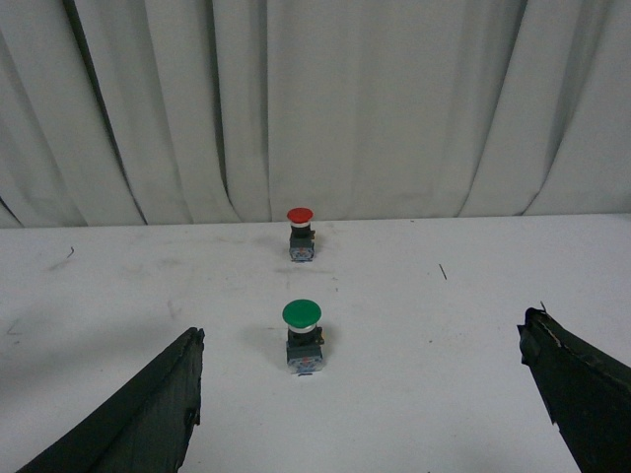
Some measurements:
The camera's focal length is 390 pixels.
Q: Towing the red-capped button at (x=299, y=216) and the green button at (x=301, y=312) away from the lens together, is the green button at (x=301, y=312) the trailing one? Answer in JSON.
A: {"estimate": "yes"}
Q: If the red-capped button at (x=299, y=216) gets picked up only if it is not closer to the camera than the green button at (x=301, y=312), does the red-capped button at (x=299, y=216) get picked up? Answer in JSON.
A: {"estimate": "yes"}
